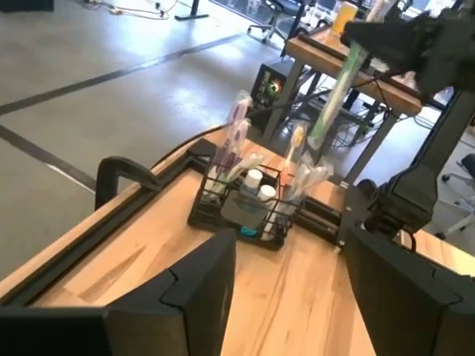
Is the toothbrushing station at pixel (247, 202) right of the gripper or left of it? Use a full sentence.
Relative to the end effector, the toothbrushing station at pixel (247, 202) falls on the left.
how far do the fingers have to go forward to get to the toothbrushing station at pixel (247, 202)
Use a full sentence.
To be level with the toothbrushing station at pixel (247, 202), the gripper must still advance 31.7 cm.
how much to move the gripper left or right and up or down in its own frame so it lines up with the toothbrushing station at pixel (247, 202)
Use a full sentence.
In the gripper's own frame, pointing the fingers straight at the toothbrushing station at pixel (247, 202) calls for a shift of 3.6 cm to the left and 12.6 cm down.
